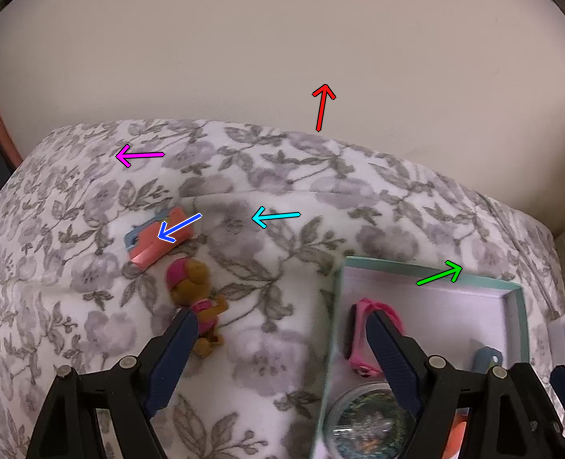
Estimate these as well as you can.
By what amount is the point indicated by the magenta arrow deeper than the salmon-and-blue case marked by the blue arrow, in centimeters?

I'd say 11.0 cm.

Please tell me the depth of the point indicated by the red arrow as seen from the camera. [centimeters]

It's roughly 29.4 cm from the lens.

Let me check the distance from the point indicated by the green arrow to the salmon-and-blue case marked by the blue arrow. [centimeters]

That's roughly 31.5 cm.

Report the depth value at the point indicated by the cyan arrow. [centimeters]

The point indicated by the cyan arrow sits about 24.2 cm away.

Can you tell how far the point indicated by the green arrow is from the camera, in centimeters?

It's 22.0 cm away.

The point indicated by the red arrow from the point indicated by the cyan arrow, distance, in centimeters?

Just about 21.2 cm.

